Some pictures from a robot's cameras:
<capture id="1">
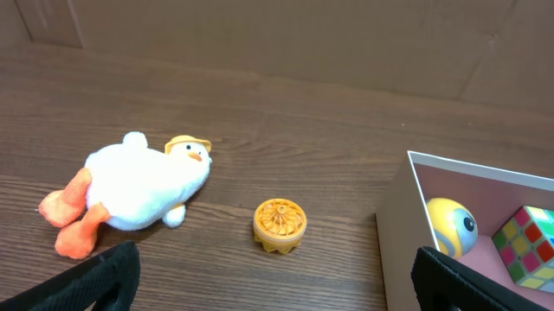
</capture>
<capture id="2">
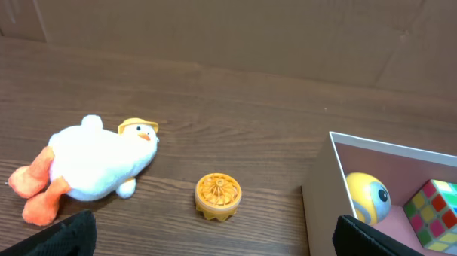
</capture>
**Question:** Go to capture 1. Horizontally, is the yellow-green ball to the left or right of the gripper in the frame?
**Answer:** right

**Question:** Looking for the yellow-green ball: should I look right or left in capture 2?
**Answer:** right

